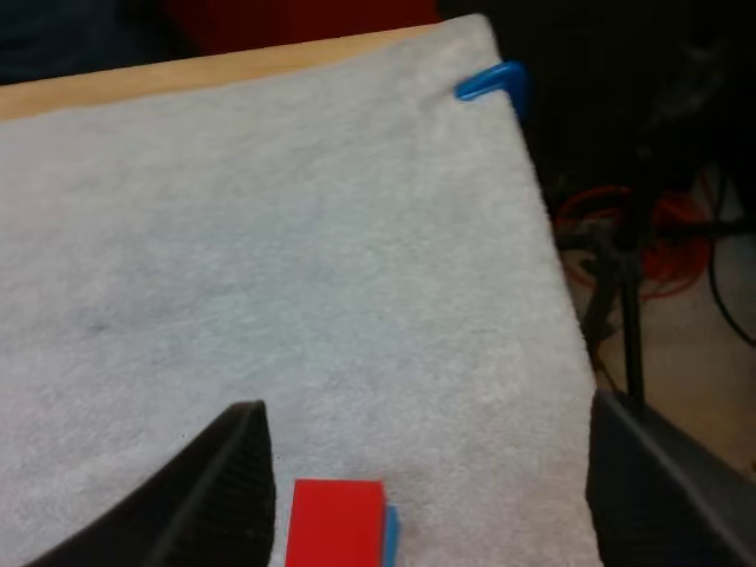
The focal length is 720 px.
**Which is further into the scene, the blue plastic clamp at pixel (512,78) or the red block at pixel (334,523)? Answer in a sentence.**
Checking the blue plastic clamp at pixel (512,78) against the red block at pixel (334,523), the farther from the camera turns out to be the blue plastic clamp.

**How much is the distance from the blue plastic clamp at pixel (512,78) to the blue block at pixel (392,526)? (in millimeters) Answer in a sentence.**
From the blue plastic clamp at pixel (512,78) to the blue block at pixel (392,526) it is 353 millimeters.

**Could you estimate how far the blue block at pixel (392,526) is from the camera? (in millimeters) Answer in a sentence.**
The image puts the blue block at pixel (392,526) at a depth of 365 millimeters.

